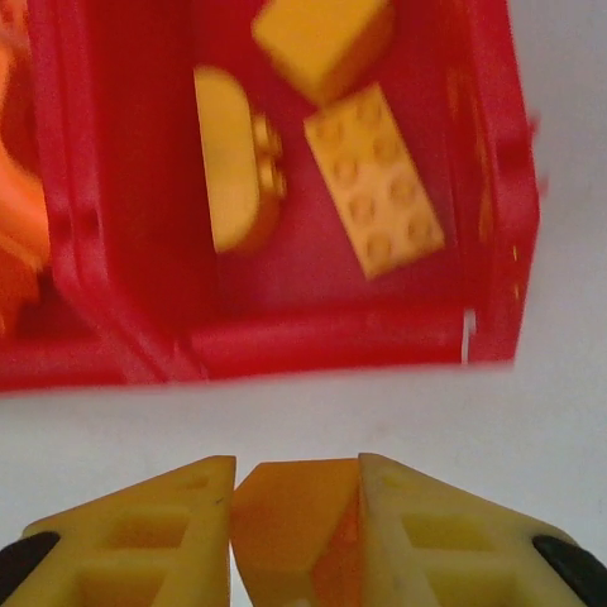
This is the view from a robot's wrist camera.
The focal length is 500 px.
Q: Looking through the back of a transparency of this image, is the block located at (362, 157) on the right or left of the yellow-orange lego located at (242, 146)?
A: left
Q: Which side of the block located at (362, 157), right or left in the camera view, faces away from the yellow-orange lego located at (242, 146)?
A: right
